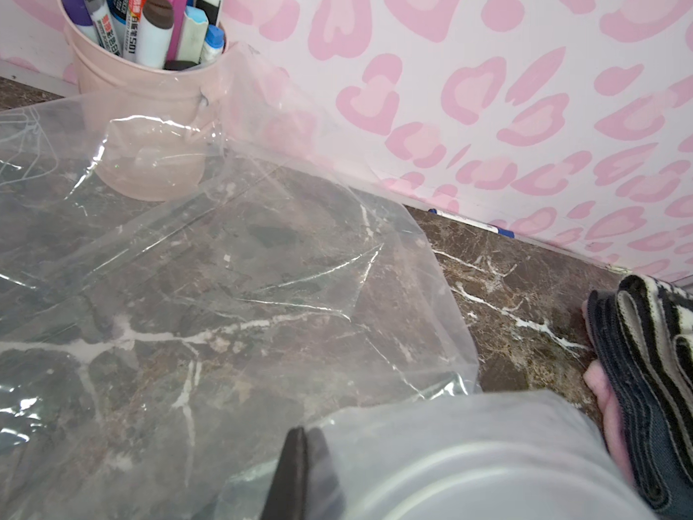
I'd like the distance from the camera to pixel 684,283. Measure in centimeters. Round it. about 71 centimeters
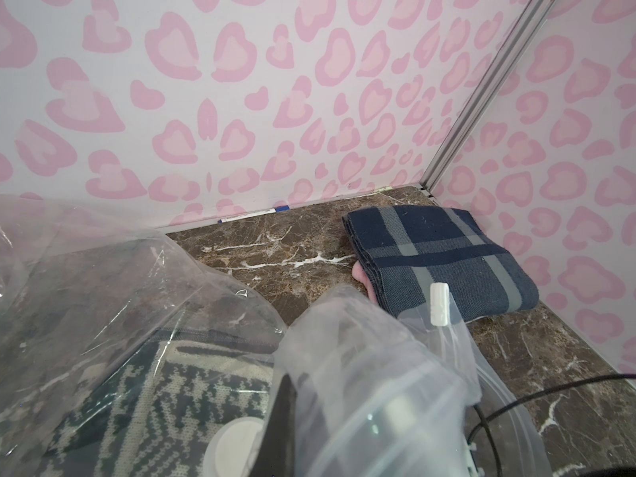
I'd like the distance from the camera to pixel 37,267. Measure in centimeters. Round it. about 32 centimeters
